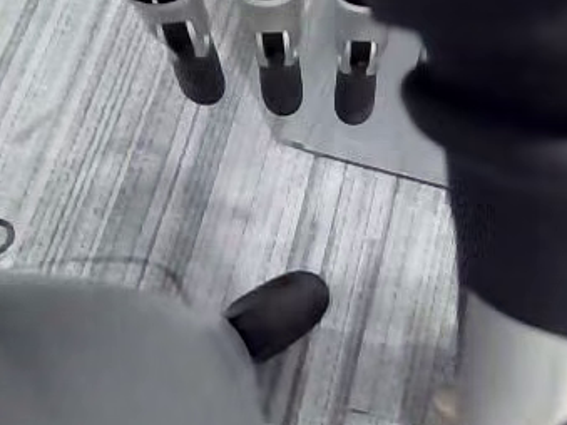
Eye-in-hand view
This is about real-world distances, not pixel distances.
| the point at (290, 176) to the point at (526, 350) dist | 50.2 centimetres |
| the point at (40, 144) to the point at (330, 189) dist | 30.0 centimetres |
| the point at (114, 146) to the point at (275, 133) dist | 16.7 centimetres |
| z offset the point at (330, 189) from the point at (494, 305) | 50.0 centimetres |
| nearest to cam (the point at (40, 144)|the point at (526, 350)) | the point at (526, 350) |
